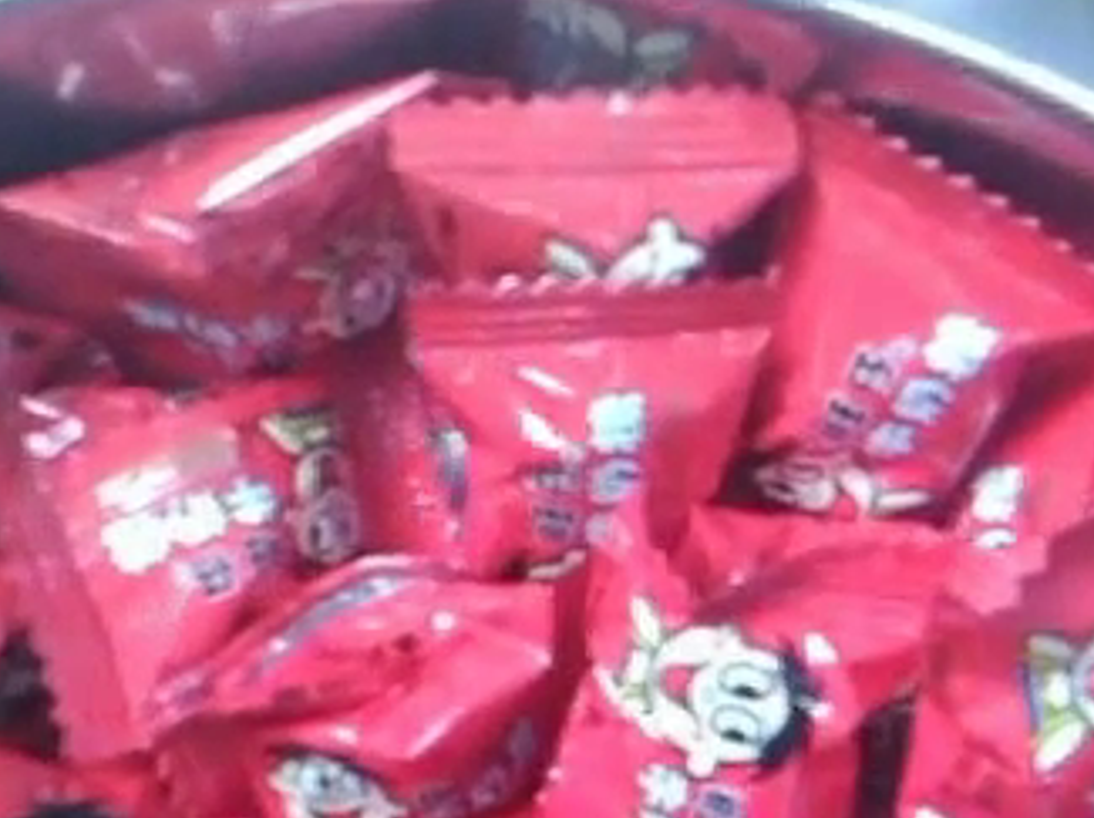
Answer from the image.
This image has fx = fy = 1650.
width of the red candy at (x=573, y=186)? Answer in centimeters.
1.3 cm
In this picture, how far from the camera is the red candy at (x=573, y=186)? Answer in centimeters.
12.3 cm
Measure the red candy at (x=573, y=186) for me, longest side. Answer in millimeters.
29 mm
